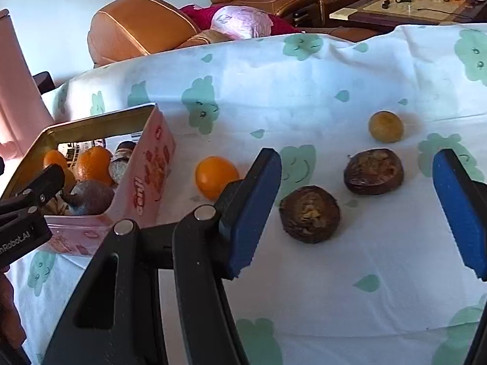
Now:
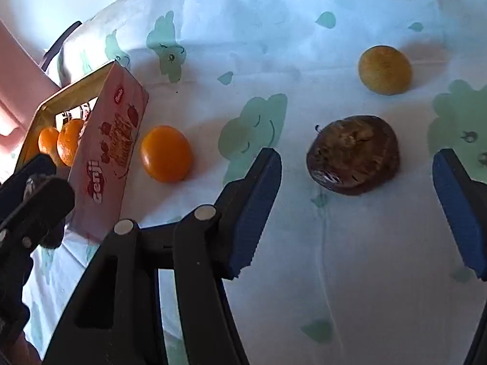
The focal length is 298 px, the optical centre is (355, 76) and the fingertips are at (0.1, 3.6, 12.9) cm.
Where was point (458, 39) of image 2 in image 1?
[430, 109]
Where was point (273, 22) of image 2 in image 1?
[304, 94]
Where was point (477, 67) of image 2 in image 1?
[444, 125]
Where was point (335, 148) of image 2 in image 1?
[367, 161]
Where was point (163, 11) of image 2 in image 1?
[201, 75]
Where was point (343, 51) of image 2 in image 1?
[354, 117]
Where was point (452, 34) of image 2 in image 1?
[427, 106]
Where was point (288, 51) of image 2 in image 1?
[313, 116]
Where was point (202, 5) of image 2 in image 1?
[244, 75]
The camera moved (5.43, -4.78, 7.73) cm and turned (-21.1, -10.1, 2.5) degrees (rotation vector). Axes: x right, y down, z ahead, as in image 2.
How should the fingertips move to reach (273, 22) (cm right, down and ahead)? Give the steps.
Match in image 1: (304, 94)
Lens distortion: small
With the camera's turn undone = (304, 94) rotated by (21.1, 10.1, -2.5) degrees = (355, -17)
Parallax in x = 355 - 273 = 82 px
Pixels from centre = 355 - 355 = 0 px
Depth = (focal length * move right - pixels from centre * move ahead) / parallax = (298 * 5.43 - 0 * 7.73) / 82 = (1618.14 - 0) / 82 = 1618.14 / 82 = 19.7 cm
Right of the camera ~ -5.7 cm
Down from the camera ~ -3.7 cm
From the fingertips = (right, down, depth) - fingertips = (-5.7, -3.7, 19.7) - (0.1, 3.6, 12.9) = (-5.8, -7.3, 6.8) cm
Would closing now pinch that exact spot? no
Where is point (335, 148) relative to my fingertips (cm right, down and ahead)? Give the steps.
Match in image 1: (367, 161)
Lens distortion: small
With the camera's turn undone = (367, 161) rotated by (21.1, 10.1, -2.5) degrees = (421, 48)
Parallax in y = 48 - 148 = -100 px
Pixels from centre = 48 - 76 = -28 px
Depth = (focal length * move down - pixels from centre * move ahead) / parallax = (298 * (-4.78) - (-28) * 7.73) / (-100) = (-1424.44 - (-216.44)) / (-100) = -1208 / (-100) = 12.1 cm
Right of the camera = (x - centre x) * depth / focal length = (335 - 355) * 12.1 / 298 = -0.8 cm
Down from the camera = (y - centre y) * depth / focal length = (148 - 76) * 12.1 / 298 = 2.9 cm
From the fingertips = (right, down, depth) - fingertips = (-0.8, 2.9, 12.1) - (0.1, 3.6, 12.9) = (-0.9, -0.7, -0.8) cm
Would closing now pinch that exact spot? yes
